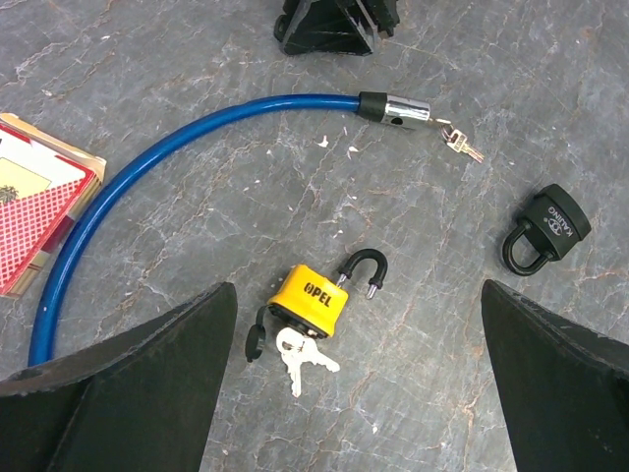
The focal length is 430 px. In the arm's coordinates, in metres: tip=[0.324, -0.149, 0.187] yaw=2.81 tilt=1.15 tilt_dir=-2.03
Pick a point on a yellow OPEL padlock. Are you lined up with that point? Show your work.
Yellow OPEL padlock: pixel (308, 302)
Spot straight below the gripper: (299, 316)
Offset right in the image ≈ 0.005 m
Offset up in the image ≈ 0.009 m
Image right, in the arm's axes = (cos(yaw), sin(yaw)) = (cos(2.81), sin(2.81)) = (-0.946, 0.326)
Image up, in the arm's axes = (-sin(yaw), cos(yaw)) = (-0.326, -0.946)
Move = offset right × image right + offset up × image up = 0.005 × (-0.946, 0.326) + 0.009 × (-0.326, -0.946) = (-0.008, -0.007) m
Goal = tip + move = (0.324, -0.149) + (-0.008, -0.007) = (0.316, -0.156) m
Distance to move = √((-0.008)² + (-0.007)²) = 0.011 m
Lined up (within 0.02 m)? 0.011 < 0.02, so yes
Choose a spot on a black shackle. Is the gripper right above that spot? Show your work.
Black shackle: pixel (369, 253)
Spot straight below the gripper: (299, 316)
Offset right in the image ≈ 0.053 m
Offset up in the image ≈ 0.049 m
Image right, in the arm's axes = (cos(yaw), sin(yaw)) = (cos(2.81), sin(2.81)) = (-0.946, 0.326)
Image up, in the arm's axes = (-sin(yaw), cos(yaw)) = (-0.326, -0.946)
Move = offset right × image right + offset up × image up = 0.053 × (-0.946, 0.326) + 0.049 × (-0.326, -0.946) = (-0.066, -0.029) m
Goal = tip + move = (0.324, -0.149) + (-0.066, -0.029) = (0.258, -0.178) m
Distance to move = √((-0.066)² + (-0.029)²) = 0.072 m
Lined up (within 0.02 m)? 0.072 ≥ 0.02, so no
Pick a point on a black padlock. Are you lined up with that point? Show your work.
Black padlock: pixel (553, 225)
Spot straight below the gripper: (299, 316)
Offset right in the image ≈ 0.223 m
Offset up in the image ≈ 0.082 m
Image right, in the arm's axes = (cos(yaw), sin(yaw)) = (cos(2.81), sin(2.81)) = (-0.946, 0.326)
Image up, in the arm's axes = (-sin(yaw), cos(yaw)) = (-0.326, -0.946)
Move = offset right × image right + offset up × image up = 0.223 × (-0.946, 0.326) + 0.082 × (-0.326, -0.946) = (-0.238, -0.005) m
Goal = tip + move = (0.324, -0.149) + (-0.238, -0.005) = (0.086, -0.154) m
Distance to move = √((-0.238)² + (-0.005)²) = 0.238 m
Lined up (within 0.02 m)? 0.238 ≥ 0.02, so no
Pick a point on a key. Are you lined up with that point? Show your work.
Key: pixel (455, 138)
Spot straight below the gripper: (299, 316)
Offset right in the image ≈ 0.142 m
Offset up in the image ≈ 0.165 m
Image right, in the arm's axes = (cos(yaw), sin(yaw)) = (cos(2.81), sin(2.81)) = (-0.946, 0.326)
Image up, in the arm's axes = (-sin(yaw), cos(yaw)) = (-0.326, -0.946)
Move = offset right × image right + offset up × image up = 0.142 × (-0.946, 0.326) + 0.165 × (-0.326, -0.946) = (-0.188, -0.110) m
Goal = tip + move = (0.324, -0.149) + (-0.188, -0.110) = (0.136, -0.259) m
Distance to move = √((-0.188)² + (-0.110)²) = 0.218 m
Lined up (within 0.02 m)? 0.218 ≥ 0.02, so no
